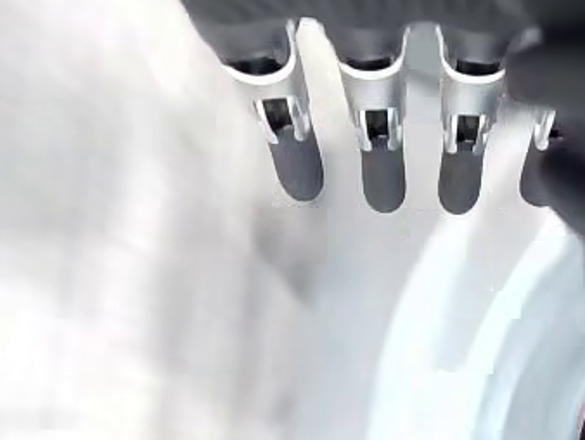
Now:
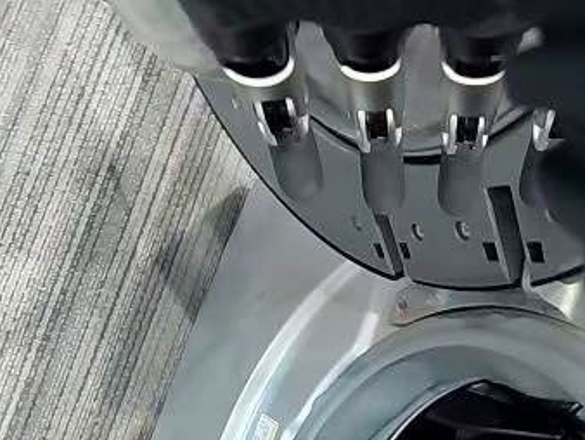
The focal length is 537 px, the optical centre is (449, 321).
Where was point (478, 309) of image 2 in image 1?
out of view
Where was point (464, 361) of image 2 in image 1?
out of view
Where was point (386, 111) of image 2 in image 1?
on the gripper
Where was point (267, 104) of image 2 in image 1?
on the gripper
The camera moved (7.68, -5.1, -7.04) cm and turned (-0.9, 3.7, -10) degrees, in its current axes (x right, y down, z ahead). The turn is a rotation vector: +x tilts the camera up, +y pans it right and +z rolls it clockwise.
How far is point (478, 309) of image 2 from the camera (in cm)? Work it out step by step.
In image 1: out of view, so can't triangulate
Estimated depth ≈ 30.4 cm
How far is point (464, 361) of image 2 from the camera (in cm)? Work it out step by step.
In image 1: out of view, so can't triangulate
Estimated depth ≈ 32.0 cm
